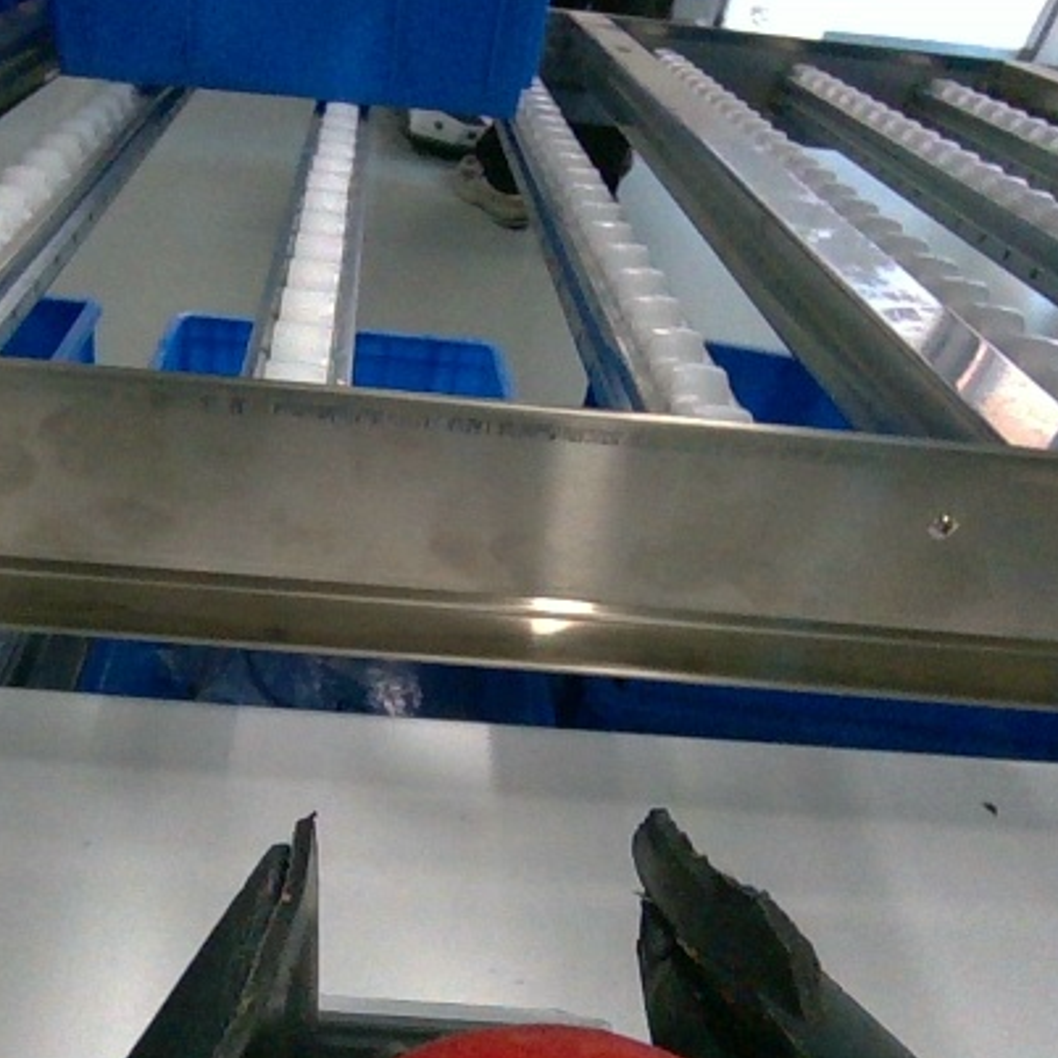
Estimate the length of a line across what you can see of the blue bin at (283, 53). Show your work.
Physical size ≈ 32.3 cm
Edges: (61, 53), (538, 53)
Size in pixels = 538 - 61 = 477 px
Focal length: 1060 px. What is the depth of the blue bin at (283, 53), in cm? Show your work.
Depth = focal length × physical size / size in pixels = 1060 × 32.3 / 477 = 71.8 cm
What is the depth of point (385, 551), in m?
0.325
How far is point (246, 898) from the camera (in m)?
0.086
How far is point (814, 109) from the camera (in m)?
1.019
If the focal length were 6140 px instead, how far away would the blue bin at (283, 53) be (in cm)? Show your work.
Depth = focal length × physical size / size in pixels = 6140 × 32.3 / 477 = 415.8 cm
